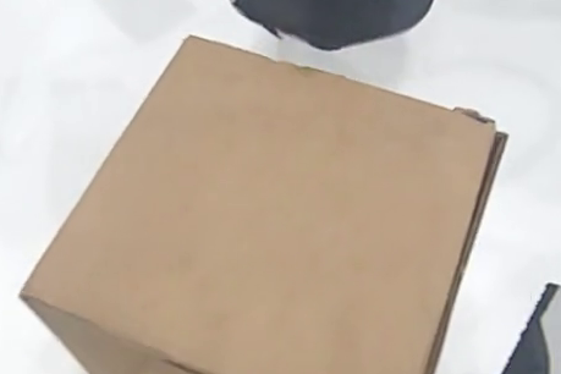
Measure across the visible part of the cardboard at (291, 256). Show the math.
Real size ≈ 7.9 cm
Edges: (98, 173), (446, 323)
Apparent size = √((446 - 98)² + (323 - 173)²) = 379 px
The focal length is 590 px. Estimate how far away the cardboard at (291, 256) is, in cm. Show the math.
Distance = focal length · real size / apparent size = 590 · 7.9 / 379 = 12.3 cm
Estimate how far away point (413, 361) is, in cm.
10.8
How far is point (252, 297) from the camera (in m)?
0.112
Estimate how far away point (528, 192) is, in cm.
22.1
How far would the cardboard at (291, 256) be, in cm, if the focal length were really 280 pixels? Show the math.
Distance = focal length · real size / apparent size = 280 · 7.9 / 379 = 5.8 cm
